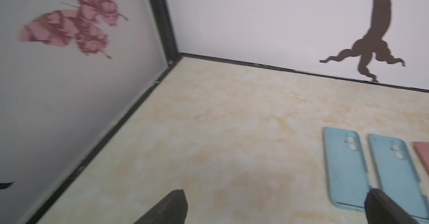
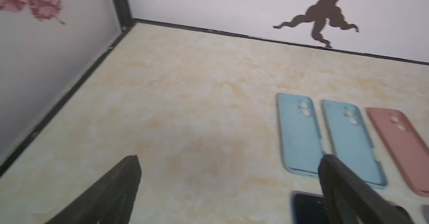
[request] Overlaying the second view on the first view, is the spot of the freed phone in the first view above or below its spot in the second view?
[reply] Below.
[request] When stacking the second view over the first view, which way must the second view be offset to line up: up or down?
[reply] Down.
